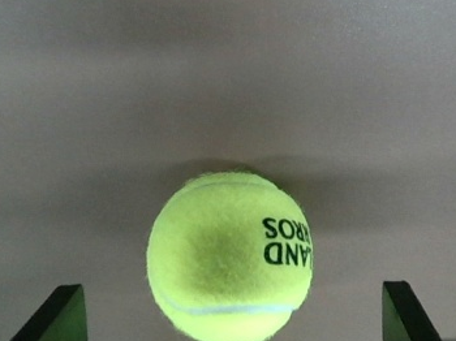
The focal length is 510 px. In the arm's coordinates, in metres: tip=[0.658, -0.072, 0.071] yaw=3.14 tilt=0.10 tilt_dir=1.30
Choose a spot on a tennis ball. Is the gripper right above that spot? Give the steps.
Tennis ball: pixel (231, 259)
Where the gripper would land: (239, 258)
Gap right in the image ≈ -0.003 m
Gap up in the image ≈ -0.001 m
Image right, in the arm's axes = (cos(yaw), sin(yaw)) = (cos(3.14), sin(3.14)) = (-1.000, 0.002)
Image up, in the arm's axes = (-sin(yaw), cos(yaw)) = (-0.002, -1.000)
Move = gap right × image right + gap up × image up = -0.003 × (-1.000, 0.002) + (-0.001) × (-0.002, -1.000) = (0.003, 0.001) m
Target = tip + move = (0.658, -0.072) + (0.003, 0.001) = (0.661, -0.071) m
Distance to move = √(0.003² + 0.001²) = 0.003 m
Lined up (within 0.02 m)? 0.003 < 0.02, so yes
